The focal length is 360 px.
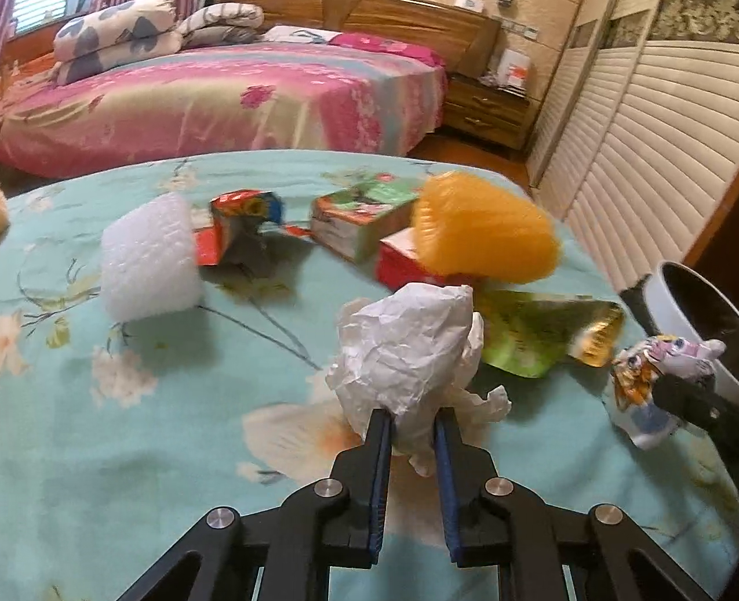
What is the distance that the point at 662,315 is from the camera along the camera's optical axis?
0.243 meters

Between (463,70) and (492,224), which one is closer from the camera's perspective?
(492,224)

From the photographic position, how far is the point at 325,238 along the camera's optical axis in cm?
23.5

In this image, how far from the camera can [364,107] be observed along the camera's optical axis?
711 mm

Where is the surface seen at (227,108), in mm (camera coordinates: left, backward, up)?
(240, -510, 318)

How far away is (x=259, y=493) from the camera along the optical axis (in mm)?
124

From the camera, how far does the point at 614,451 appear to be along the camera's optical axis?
0.549 ft

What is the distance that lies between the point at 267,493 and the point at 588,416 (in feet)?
0.597

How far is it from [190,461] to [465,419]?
0.110m

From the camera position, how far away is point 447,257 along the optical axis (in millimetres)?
160

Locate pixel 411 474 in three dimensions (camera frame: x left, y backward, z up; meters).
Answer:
(-0.016, -0.141, -0.073)

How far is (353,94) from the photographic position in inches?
25.57

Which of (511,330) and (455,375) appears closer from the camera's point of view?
(455,375)

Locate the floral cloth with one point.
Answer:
(89, 423)

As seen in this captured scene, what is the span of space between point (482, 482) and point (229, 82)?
2.195 feet

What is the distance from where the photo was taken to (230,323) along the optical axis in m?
0.183

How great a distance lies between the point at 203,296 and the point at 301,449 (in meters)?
0.105

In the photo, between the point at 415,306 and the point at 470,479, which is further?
the point at 415,306
